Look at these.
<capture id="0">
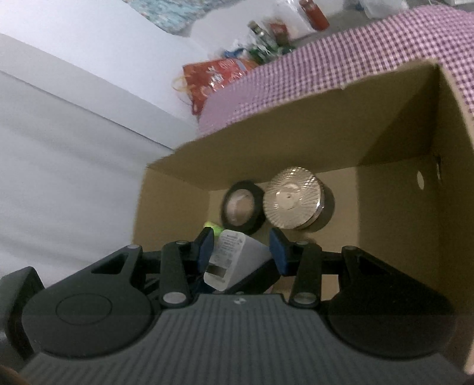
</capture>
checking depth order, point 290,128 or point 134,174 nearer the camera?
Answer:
point 290,128
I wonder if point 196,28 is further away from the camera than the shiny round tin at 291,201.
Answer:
yes
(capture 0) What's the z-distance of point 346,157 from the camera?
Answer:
19.9 centimeters
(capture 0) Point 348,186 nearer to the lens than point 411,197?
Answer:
no
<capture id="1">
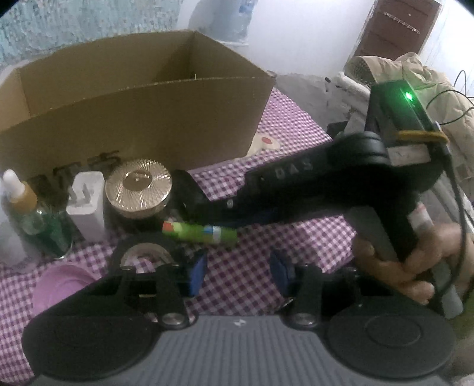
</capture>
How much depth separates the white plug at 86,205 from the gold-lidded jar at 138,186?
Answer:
2.8 centimeters
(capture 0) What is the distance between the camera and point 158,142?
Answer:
120.5 centimeters
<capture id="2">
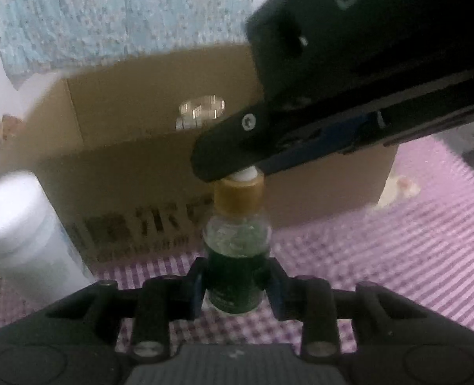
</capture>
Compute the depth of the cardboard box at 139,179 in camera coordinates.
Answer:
17.5 centimeters
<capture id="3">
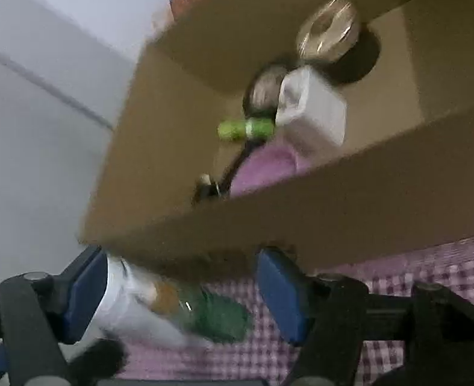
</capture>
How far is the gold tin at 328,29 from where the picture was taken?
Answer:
35.9 centimeters
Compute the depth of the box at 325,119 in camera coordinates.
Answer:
33.8 centimeters
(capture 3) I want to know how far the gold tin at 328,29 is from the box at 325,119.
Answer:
8.4 centimeters
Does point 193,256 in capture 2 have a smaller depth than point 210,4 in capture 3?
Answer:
yes
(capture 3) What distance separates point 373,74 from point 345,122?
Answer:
4.6 centimeters
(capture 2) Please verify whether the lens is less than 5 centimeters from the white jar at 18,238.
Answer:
no
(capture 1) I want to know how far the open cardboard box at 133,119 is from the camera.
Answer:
16.2 centimeters
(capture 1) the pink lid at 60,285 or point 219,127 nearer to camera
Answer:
the pink lid at 60,285
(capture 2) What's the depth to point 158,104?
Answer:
36.6 centimeters
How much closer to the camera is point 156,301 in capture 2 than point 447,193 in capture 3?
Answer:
12.5 centimeters
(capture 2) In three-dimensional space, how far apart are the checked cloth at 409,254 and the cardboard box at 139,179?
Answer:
22.0 centimeters
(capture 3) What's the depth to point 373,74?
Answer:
35.4 centimeters
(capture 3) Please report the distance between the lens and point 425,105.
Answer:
30.7 centimeters
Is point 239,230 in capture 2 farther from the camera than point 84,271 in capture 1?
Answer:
no
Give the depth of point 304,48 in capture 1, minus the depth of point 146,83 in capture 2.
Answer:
146.6 centimeters
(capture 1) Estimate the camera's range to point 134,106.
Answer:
15.2 centimeters
